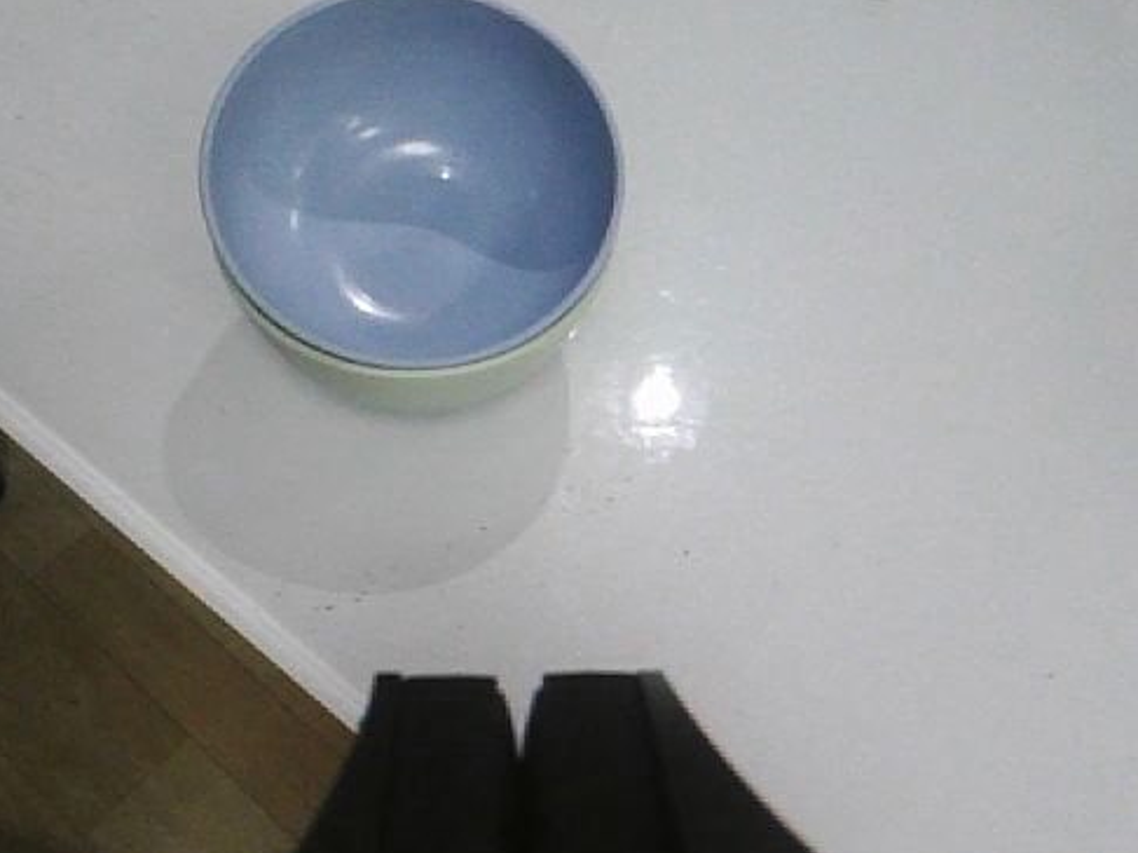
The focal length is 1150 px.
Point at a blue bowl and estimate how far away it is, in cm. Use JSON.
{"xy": [413, 167], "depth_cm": 42.6}
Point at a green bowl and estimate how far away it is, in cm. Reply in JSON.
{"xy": [422, 376], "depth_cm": 34.5}
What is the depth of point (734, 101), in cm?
49.4
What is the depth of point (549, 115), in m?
0.393
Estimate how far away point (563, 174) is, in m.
0.399
